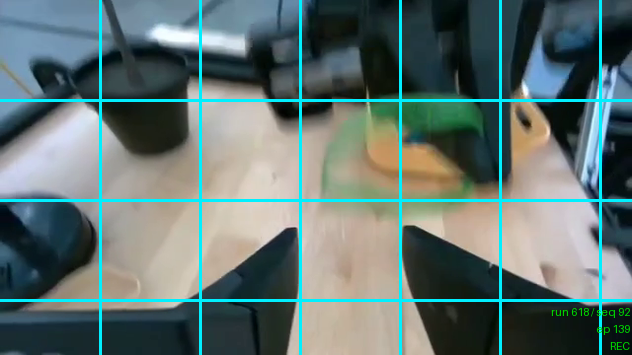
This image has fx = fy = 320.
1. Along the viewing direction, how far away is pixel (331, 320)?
Around 27.3 cm.
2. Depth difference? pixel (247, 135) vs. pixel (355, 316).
Around 16.2 cm.
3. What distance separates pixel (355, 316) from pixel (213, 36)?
Around 59.9 cm.
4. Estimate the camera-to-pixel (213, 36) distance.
Around 64.2 cm.
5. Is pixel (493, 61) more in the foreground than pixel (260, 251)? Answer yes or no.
No.
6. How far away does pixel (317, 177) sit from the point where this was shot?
Around 39.2 cm.
